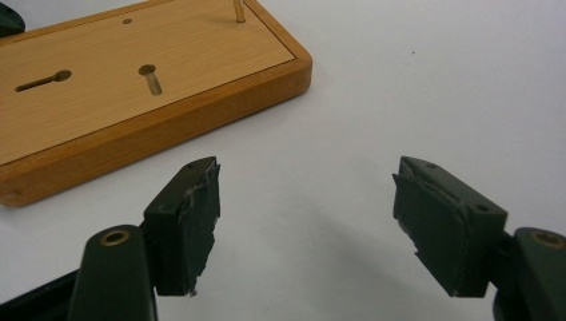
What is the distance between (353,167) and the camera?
0.487 ft

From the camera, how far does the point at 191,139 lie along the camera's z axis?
161mm

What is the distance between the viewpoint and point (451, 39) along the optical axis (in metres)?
0.209

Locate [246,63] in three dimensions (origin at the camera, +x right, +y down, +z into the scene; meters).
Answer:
(-0.020, -0.054, 0.164)

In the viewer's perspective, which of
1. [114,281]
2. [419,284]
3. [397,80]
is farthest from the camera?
[397,80]

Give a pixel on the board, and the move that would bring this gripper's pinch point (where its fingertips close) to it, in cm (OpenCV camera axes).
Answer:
(134,86), offset (-8.8, -4.6, 4.2)

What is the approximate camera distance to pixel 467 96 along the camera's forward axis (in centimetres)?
17.6

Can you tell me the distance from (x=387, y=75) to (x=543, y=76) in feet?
0.328

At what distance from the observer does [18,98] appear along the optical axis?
5.89 inches

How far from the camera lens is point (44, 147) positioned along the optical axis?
0.131 meters

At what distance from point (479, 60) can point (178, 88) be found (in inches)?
7.72

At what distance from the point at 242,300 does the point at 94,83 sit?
13.6 centimetres

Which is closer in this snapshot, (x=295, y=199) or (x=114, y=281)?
(x=114, y=281)

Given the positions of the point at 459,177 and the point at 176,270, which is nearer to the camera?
the point at 176,270

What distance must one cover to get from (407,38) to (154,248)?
0.218m

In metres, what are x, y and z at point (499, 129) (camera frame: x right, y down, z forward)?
(0.122, -0.017, 0.161)

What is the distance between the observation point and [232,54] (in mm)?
168

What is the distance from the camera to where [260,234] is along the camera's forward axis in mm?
129
